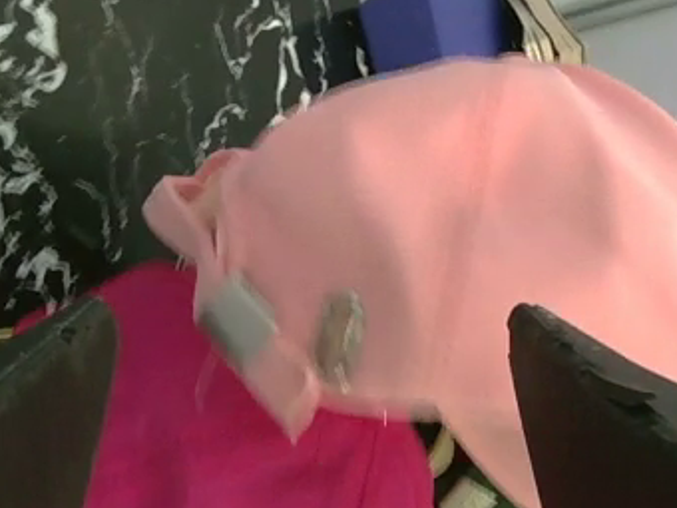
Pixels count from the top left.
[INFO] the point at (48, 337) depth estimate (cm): 12.2
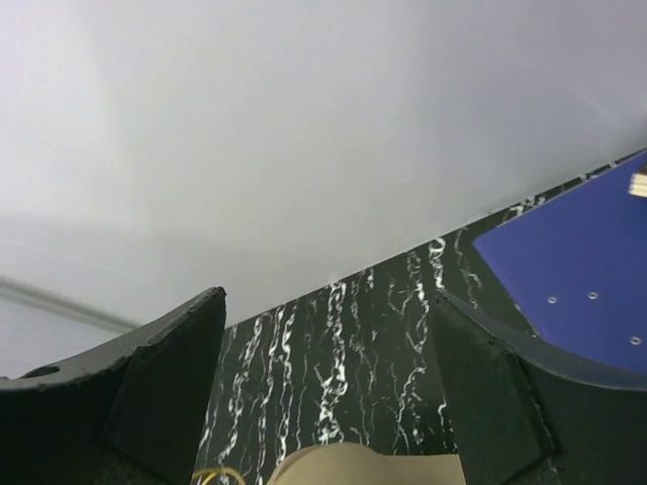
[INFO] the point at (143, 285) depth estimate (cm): 80.6
